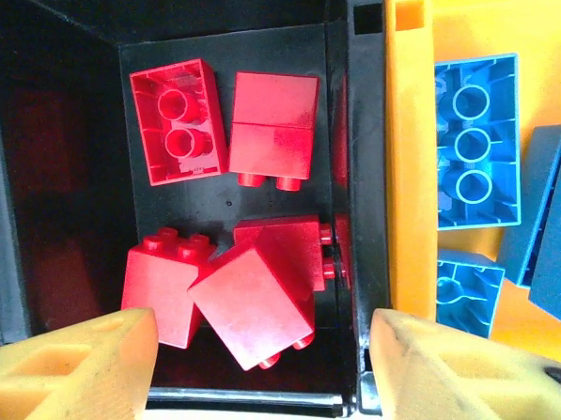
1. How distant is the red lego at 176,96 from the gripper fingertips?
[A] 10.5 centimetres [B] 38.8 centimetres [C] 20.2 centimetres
[A]
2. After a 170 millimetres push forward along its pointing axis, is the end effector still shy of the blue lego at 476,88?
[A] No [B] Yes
[A]
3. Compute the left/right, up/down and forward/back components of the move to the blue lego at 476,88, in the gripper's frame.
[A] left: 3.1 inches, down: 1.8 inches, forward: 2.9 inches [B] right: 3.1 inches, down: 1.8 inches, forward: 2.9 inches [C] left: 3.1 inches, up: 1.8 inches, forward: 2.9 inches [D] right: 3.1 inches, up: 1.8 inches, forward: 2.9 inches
[D]
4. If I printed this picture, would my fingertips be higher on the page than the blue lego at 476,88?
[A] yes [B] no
[B]
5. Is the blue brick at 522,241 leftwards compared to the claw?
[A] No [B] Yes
[A]
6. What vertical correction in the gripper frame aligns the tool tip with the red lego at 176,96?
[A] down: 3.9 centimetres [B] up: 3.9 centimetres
[B]
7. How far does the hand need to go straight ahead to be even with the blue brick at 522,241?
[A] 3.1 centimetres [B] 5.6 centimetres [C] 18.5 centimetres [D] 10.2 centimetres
[B]
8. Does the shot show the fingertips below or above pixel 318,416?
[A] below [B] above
[B]
